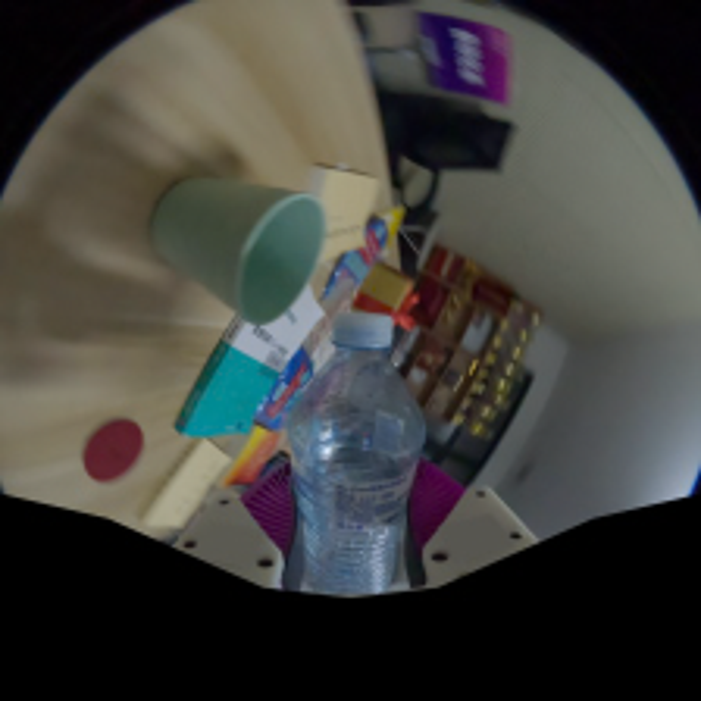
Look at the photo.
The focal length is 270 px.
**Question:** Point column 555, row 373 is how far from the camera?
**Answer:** 2.936 metres

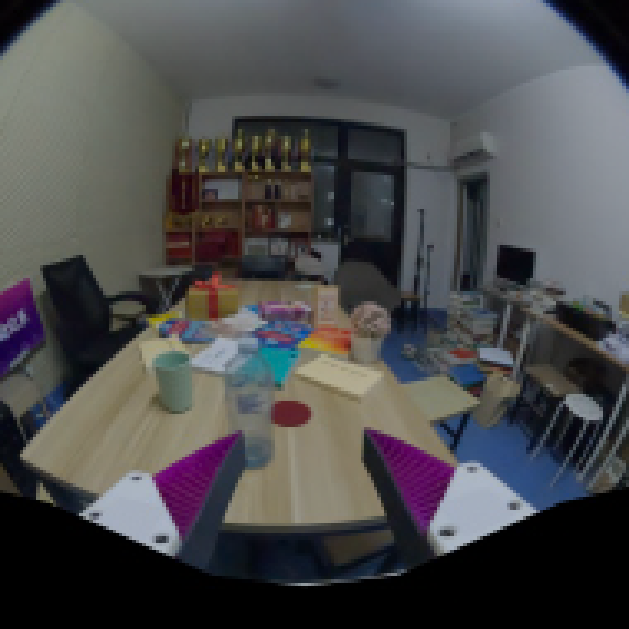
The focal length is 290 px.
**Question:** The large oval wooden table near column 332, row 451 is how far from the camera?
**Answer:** 0.467 metres

